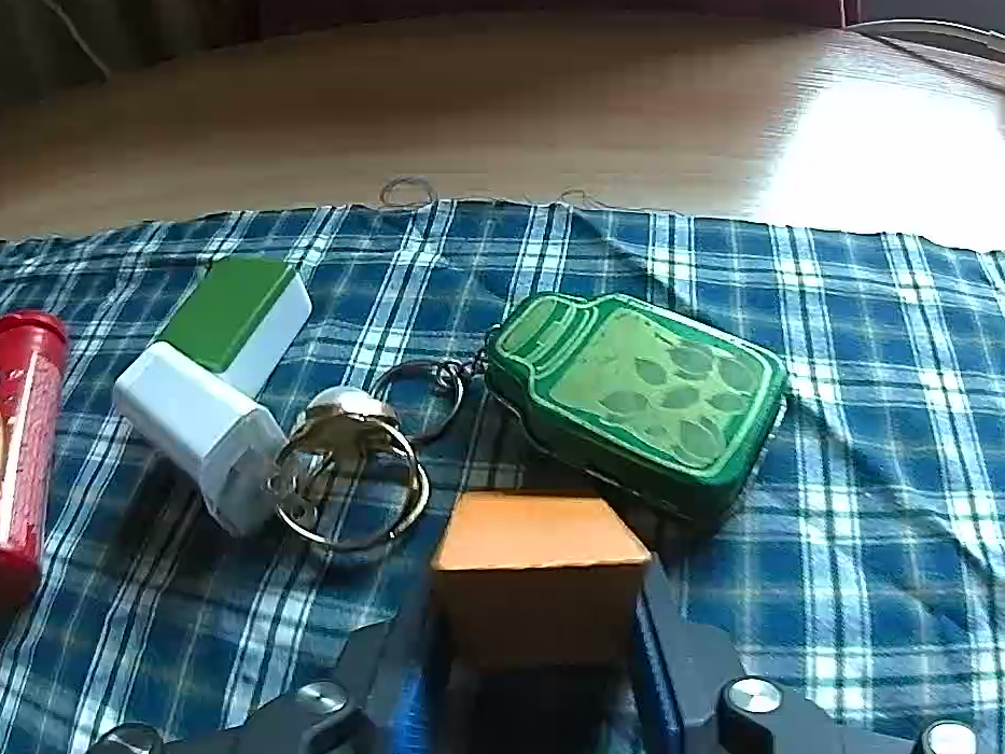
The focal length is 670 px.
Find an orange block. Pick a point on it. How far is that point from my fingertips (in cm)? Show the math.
Where the fingertips would meet: pixel (535, 579), depth ≈ 12.9 cm
Orange block: pixel (538, 590), depth ≈ 9.7 cm
Ahead = object depth - fingertip depth = 9.7 - 12.9 = -3.2 cm
Right of the fingertips ≈ 0.0 cm
Down from the fingertips ≈ -0.7 cm
Straight-line distance = √(ahead² + right² + down²) = √((-3.2)² + 0.0² + (-0.7)²) = 3.3 cm
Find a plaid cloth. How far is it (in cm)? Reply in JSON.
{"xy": [972, 483], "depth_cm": 13.6}
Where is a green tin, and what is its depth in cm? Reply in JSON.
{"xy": [638, 402], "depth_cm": 13.7}
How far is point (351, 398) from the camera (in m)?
0.140
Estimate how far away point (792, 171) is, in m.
0.221
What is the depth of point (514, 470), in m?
0.150
